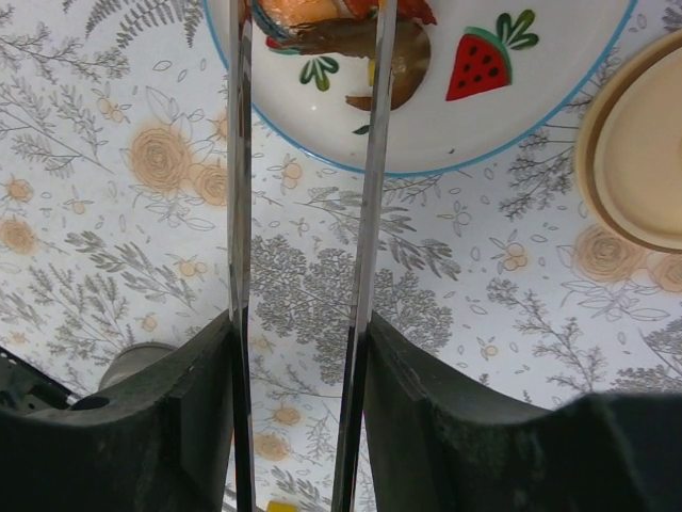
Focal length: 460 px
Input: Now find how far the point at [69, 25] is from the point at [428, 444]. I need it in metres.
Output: About 0.315 m.
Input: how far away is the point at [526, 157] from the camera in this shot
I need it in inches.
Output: About 10.4 in.
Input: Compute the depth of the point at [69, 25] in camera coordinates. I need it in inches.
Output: About 10.4 in.
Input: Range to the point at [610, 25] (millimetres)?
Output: About 224 mm.
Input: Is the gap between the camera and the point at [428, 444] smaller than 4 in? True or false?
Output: True.
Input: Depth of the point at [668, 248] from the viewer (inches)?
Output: About 10.1 in.
